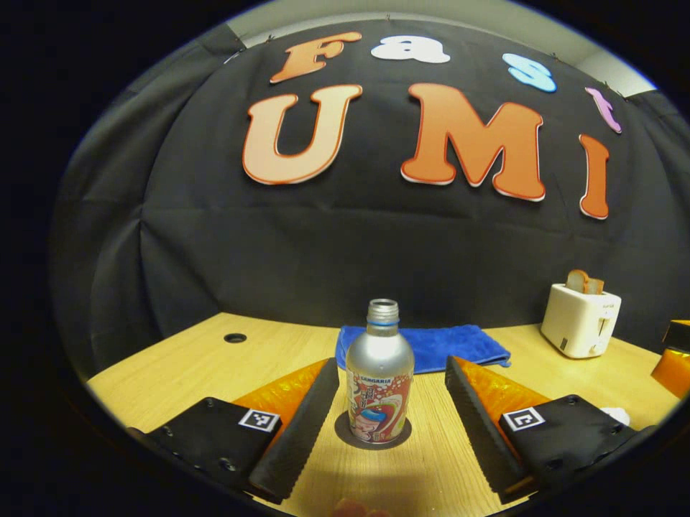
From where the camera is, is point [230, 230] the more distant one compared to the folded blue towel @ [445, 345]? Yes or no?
Yes
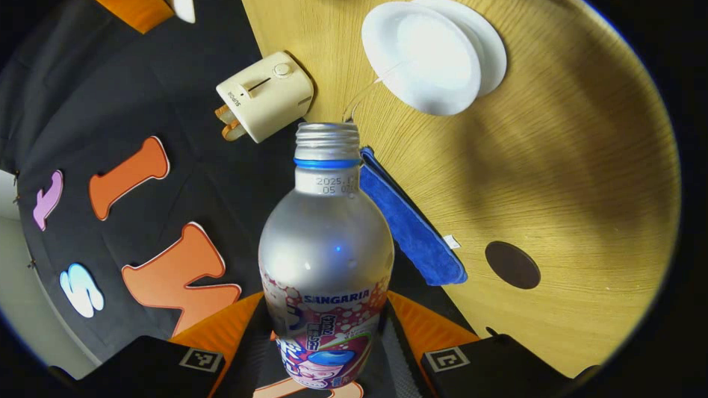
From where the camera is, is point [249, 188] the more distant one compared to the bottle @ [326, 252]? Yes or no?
Yes
